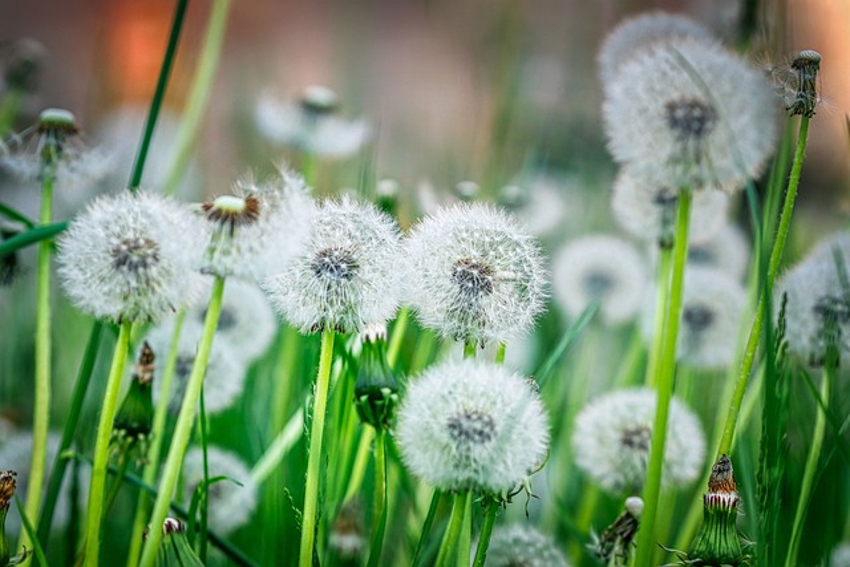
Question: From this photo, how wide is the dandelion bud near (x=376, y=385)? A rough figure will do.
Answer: Best guess: 1 centimetre.

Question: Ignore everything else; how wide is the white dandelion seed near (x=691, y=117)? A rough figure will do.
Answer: About 4 centimetres across.

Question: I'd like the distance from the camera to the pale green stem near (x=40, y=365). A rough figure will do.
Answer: Roughly 43 centimetres.

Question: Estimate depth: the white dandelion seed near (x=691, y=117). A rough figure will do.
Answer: 43 centimetres from the camera.

